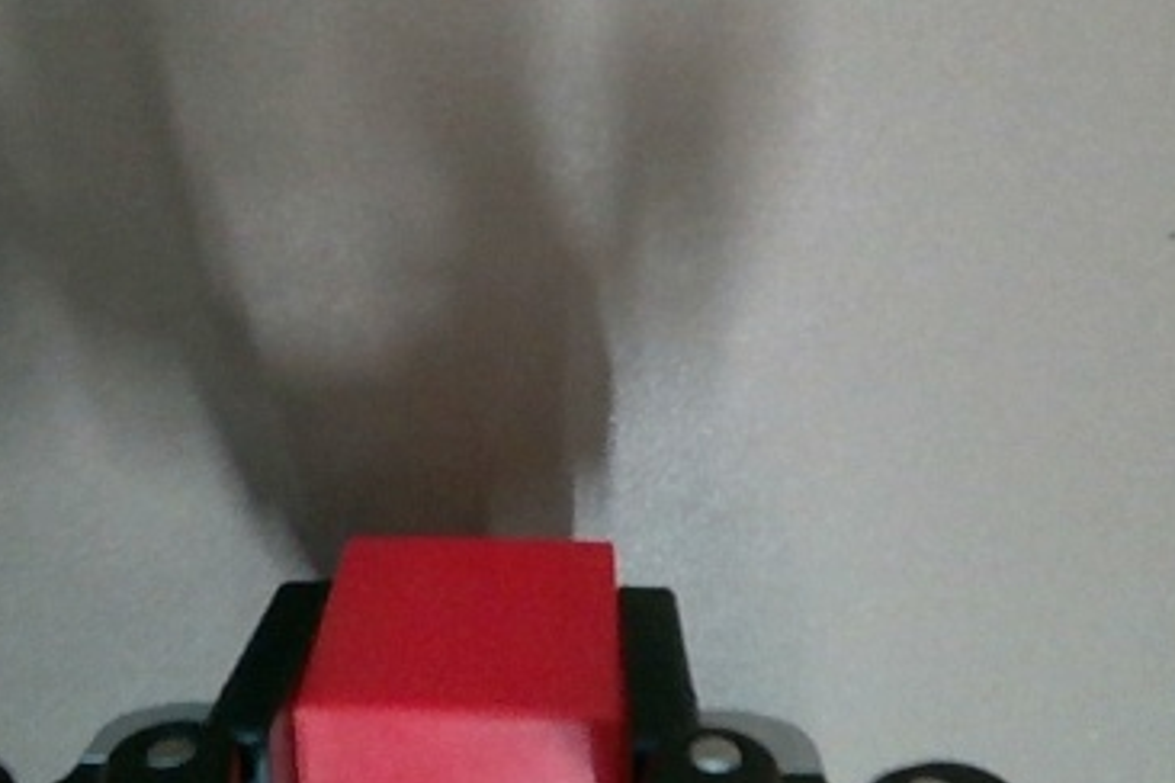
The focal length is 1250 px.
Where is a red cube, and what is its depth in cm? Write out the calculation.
Position in the image: (460, 710)
Edge pixels: (300, 755), (624, 755)
Apparent size = 624 - 300 = 324 px
Physical size ~ 3.3 cm
Depth = focal length * physical size / apparent size = 1250 * 3.3 / 324 = 12.7 cm
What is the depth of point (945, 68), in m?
0.159
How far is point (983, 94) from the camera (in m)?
0.161
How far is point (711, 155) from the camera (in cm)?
16.1
